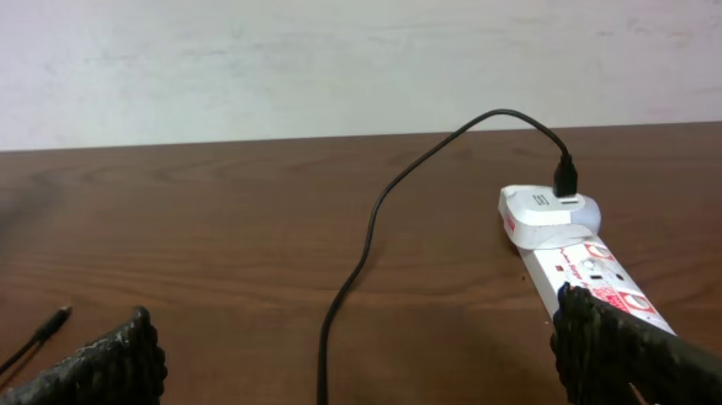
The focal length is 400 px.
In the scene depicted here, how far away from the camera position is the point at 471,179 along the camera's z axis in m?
0.489

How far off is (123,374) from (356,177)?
0.432 meters

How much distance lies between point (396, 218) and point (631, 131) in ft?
1.299

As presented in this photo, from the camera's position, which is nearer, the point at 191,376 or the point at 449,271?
the point at 191,376

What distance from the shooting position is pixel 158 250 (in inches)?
15.77

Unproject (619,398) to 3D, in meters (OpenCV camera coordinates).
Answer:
(0.045, 0.035, 0.072)

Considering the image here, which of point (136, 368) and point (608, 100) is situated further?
point (608, 100)

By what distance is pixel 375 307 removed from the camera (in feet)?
1.058

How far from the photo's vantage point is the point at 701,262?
0.344 m

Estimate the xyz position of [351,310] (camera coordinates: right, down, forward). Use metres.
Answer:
(-0.008, 0.086, 0.320)

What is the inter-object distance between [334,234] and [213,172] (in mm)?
234

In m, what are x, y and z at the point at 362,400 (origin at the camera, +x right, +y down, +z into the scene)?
(0.001, 0.126, 0.256)

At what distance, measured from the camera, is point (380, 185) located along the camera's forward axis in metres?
0.487

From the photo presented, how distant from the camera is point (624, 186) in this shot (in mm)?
452

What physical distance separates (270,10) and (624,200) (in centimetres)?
48.6

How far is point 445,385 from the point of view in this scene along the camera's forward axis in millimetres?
262

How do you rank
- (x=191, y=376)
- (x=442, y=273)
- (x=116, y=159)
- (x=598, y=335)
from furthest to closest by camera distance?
(x=116, y=159)
(x=442, y=273)
(x=191, y=376)
(x=598, y=335)

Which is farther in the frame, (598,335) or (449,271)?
(449,271)

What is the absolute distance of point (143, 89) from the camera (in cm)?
59.5

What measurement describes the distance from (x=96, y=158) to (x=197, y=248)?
0.347 meters

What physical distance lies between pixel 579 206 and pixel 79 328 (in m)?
0.415

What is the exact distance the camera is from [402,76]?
0.570 m

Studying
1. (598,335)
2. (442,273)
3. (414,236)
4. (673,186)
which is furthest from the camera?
(673,186)
